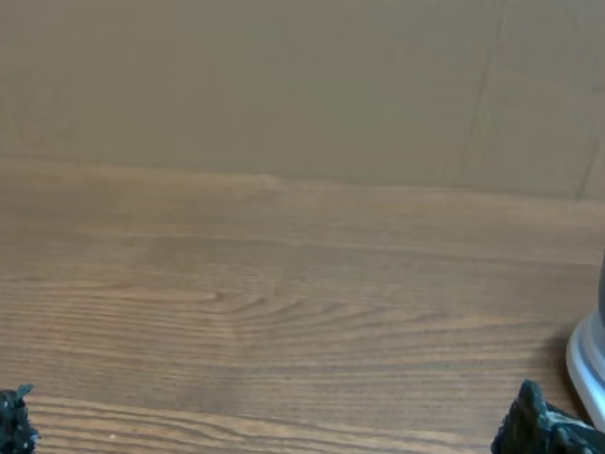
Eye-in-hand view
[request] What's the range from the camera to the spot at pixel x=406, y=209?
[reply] 54.7 cm.
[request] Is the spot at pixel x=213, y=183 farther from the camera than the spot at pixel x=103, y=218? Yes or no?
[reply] Yes.
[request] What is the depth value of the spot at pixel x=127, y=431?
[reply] 27.3 cm.
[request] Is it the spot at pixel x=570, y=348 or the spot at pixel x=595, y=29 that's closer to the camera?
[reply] The spot at pixel x=570, y=348.
